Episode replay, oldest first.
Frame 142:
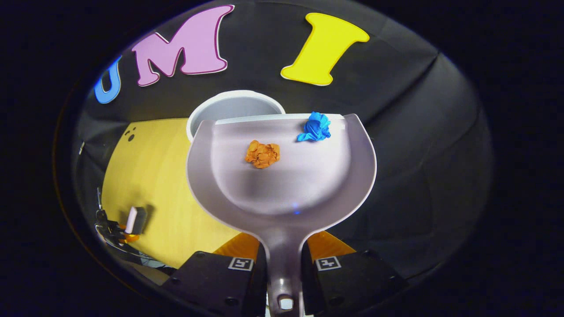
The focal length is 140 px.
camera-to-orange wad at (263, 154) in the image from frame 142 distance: 0.160 metres
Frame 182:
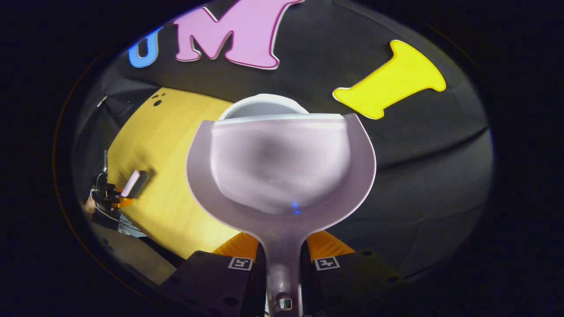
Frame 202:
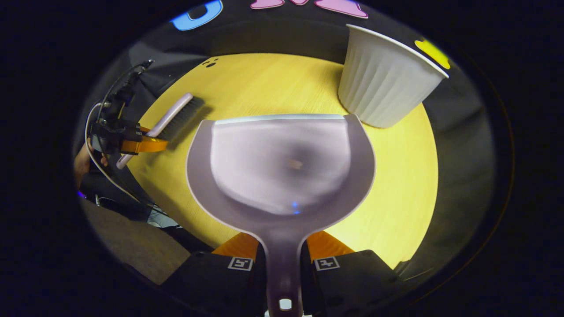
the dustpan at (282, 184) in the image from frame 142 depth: 0.160 metres
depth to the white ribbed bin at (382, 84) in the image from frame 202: 0.153 metres
